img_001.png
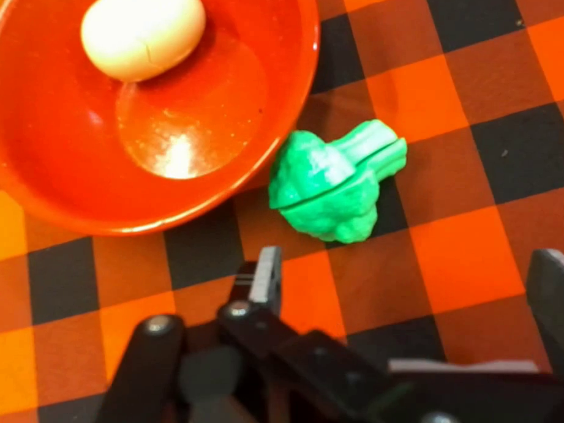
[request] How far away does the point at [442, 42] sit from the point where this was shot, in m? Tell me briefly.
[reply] 0.218 m from the camera.
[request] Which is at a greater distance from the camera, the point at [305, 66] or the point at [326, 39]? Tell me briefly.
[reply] It would be the point at [326, 39].
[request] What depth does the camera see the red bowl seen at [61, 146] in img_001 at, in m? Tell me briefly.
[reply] Roughly 0.237 m from the viewpoint.
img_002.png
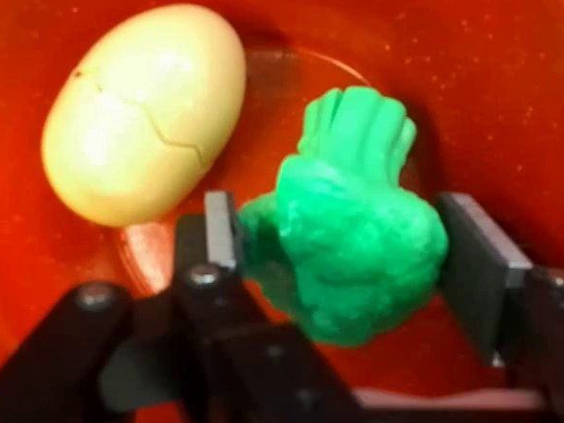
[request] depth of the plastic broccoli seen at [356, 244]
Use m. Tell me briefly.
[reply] Estimated at 0.148 m.
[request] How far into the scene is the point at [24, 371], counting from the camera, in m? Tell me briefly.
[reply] I'd estimate 0.099 m.
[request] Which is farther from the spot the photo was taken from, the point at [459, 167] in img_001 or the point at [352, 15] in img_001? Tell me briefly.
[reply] The point at [352, 15] in img_001, it's more distant.
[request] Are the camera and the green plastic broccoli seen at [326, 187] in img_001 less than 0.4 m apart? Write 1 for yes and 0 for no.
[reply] 1
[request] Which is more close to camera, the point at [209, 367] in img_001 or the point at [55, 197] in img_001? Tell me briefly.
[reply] the point at [209, 367] in img_001
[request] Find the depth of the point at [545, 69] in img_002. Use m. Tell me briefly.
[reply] Depth: 0.154 m.
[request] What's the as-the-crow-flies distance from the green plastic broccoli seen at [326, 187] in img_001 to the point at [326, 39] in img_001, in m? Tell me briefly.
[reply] My estimate is 0.098 m.
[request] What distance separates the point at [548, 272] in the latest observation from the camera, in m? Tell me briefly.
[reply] Depth: 0.136 m.
